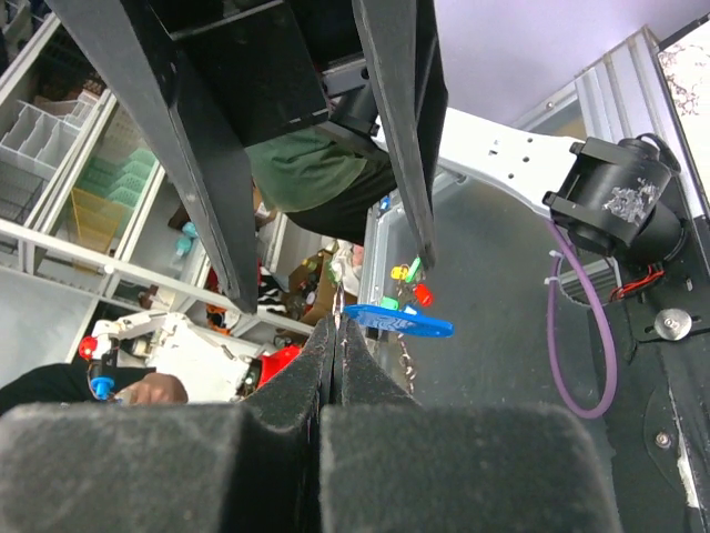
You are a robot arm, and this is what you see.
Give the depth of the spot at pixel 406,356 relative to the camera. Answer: 69.3 cm
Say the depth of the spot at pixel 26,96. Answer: 185.4 cm
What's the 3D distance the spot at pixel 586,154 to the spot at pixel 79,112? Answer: 222.2 cm
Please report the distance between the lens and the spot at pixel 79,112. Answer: 193.3 cm
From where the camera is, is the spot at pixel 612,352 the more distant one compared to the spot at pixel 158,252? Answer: no
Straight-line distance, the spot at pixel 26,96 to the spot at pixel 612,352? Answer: 235.8 cm
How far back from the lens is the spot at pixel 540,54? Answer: 58.4 cm
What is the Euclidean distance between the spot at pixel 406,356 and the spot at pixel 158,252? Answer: 186.3 cm
